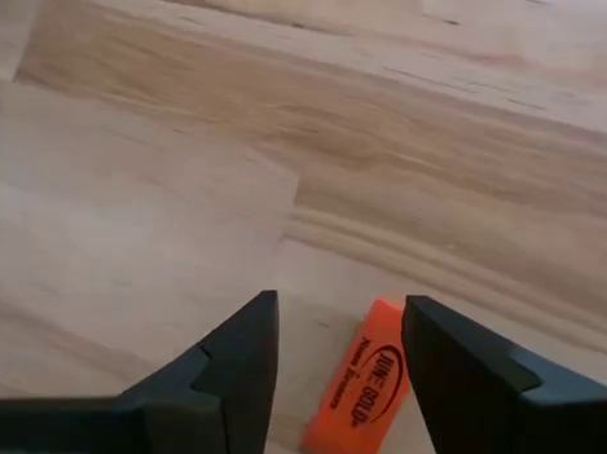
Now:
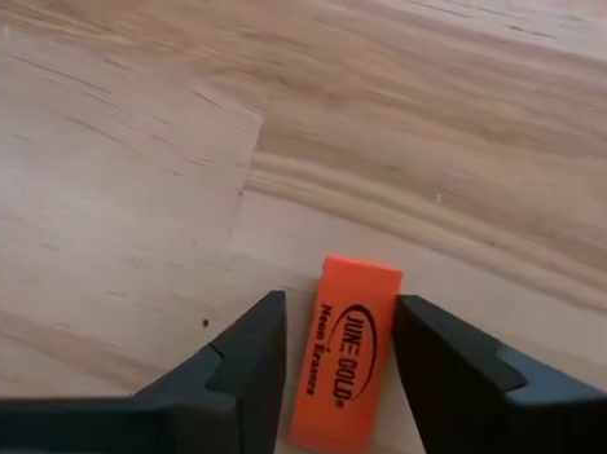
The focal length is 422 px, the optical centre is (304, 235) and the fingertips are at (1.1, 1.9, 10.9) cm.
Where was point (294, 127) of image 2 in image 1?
[325, 185]
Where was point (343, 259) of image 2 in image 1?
[379, 303]
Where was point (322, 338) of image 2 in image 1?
[356, 364]
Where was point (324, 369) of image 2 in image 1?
[349, 391]
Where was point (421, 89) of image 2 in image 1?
[434, 154]
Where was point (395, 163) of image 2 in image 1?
[412, 217]
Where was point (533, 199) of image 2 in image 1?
[534, 250]
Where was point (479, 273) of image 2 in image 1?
[487, 314]
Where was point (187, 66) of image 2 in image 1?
[235, 133]
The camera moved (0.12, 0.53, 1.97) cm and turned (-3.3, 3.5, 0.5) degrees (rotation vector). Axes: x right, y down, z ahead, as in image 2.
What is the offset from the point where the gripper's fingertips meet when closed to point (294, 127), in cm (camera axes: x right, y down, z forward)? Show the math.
Same point in image 1: (325, 185)
Lens distortion: small
Without the rotation = (325, 185) rotated by (3.3, -3.5, -0.5) degrees = (299, 160)
Disparity in y = 160 − 127 = 33 px
Pixels from centre = 160 − 235 = -75 px
Depth = (focal length × move down − pixels from centre × move ahead) / disparity = (422 × 0.53 − (-75) × 1.97) / 33 = (223.66 − (-147.75)) / 33 = 371.41 / 33 = 11.3 cm
Right of the camera = (x − centre x) × depth / focal length = (294 − 304) × 11.3 / 422 = -0.3 cm
Down from the camera = (y − centre y) × depth / focal length = (127 − 235) × 11.3 / 422 = -2.9 cm
From the fingertips = (right, down, depth) − fingertips = (-0.3, -2.9, 11.3) − (1.1, 1.9, 10.9) = (-1.4, -4.8, 0.4) cm
Between the fingers? no
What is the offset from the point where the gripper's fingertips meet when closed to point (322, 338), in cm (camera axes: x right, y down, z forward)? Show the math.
Same point in image 1: (356, 364)
Lens distortion: small
Without the rotation = (356, 364) rotated by (3.3, -3.5, -0.5) degrees = (330, 337)
Disparity in x = 330 − 322 = 8 px, too small to triangulate
Depth ≈ 10.2 cm
Right of the camera = (x − centre x) × depth / focal length = (322 − 304) × 10.2 / 422 = 0.4 cm
Down from the camera = (y − centre y) × depth / focal length = (338 − 235) × 10.2 / 422 = 2.5 cm
From the fingertips = (right, down, depth) − fingertips = (0.4, 2.5, 10.2) − (1.1, 1.9, 10.9) = (-0.7, 0.6, -0.7) cm
Between the fingers? yes
